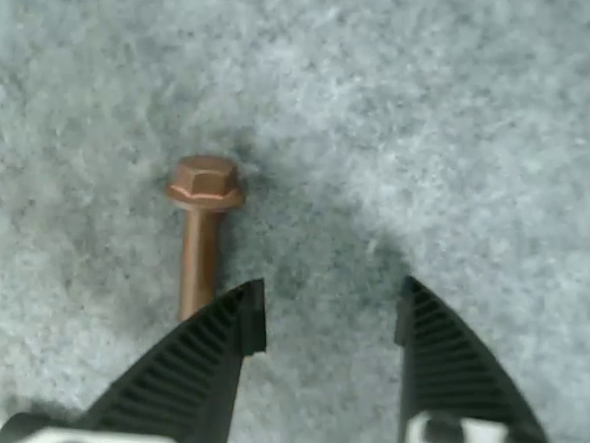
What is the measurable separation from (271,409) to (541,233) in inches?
3.59

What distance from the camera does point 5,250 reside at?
14.3 centimetres

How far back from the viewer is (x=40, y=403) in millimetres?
158

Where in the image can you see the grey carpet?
[457,124]

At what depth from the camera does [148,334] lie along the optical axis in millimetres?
142

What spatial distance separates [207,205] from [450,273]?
0.213 ft

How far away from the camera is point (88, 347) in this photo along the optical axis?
14.8 centimetres

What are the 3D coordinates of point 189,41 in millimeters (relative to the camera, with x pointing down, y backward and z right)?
(-45, -116, -26)

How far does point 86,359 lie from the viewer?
0.490ft

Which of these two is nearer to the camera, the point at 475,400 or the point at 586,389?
the point at 475,400

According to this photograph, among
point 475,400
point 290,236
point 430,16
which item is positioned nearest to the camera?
point 475,400

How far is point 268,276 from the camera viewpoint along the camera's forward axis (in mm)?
130

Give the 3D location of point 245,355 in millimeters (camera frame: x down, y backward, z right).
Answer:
(32, -110, -12)

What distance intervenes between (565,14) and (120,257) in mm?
129

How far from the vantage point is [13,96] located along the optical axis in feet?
0.420

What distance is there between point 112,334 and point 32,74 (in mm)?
79

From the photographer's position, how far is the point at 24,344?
152mm

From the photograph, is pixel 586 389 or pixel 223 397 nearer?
pixel 223 397
